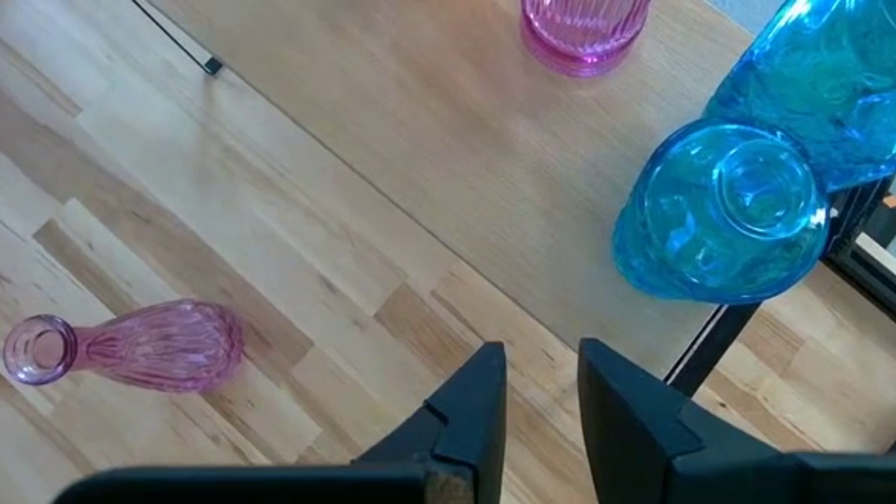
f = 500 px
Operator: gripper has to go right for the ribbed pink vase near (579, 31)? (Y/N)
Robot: Y.
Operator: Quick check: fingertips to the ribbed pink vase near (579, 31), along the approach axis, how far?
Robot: 168 mm.
